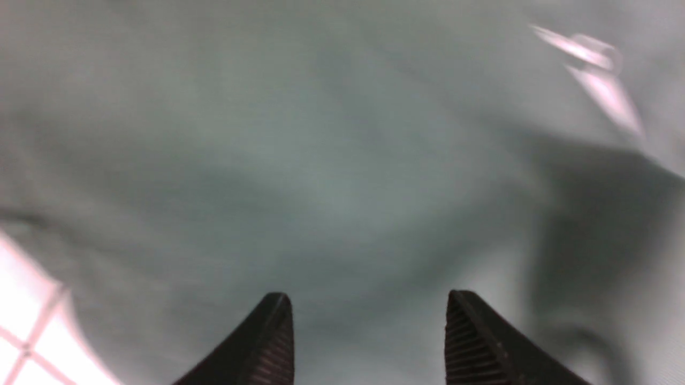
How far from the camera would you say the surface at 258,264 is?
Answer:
Its depth is about 18.6 centimetres.
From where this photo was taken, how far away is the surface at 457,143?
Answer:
Looks like 16.9 centimetres.
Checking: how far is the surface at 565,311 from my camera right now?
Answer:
Looks like 17.2 centimetres.
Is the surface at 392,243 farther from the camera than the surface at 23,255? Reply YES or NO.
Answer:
NO
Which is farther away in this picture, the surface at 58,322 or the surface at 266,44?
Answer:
the surface at 58,322
